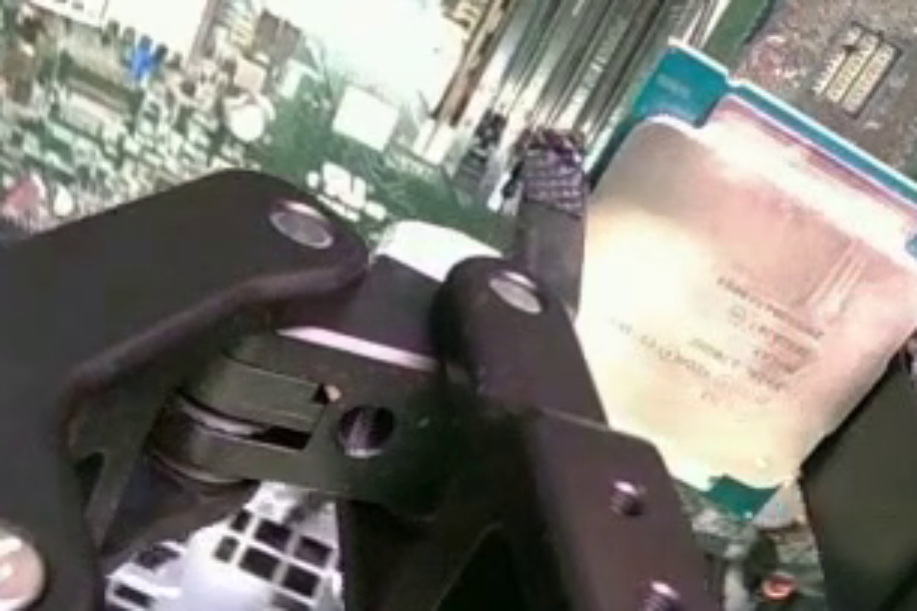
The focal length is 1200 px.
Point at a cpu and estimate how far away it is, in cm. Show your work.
Location: (768, 289)
Edges: (588, 200), (873, 378)
Apparent size = sqrt((873 - 588)**2 + (378 - 200)**2) = 336 px
Physical size ~ 4.2 cm
Depth = focal length * physical size / apparent size = 1200 * 4.2 / 336 = 15.0 cm
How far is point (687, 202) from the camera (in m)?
0.136
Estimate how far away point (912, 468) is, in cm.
13.8
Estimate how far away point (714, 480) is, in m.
0.159
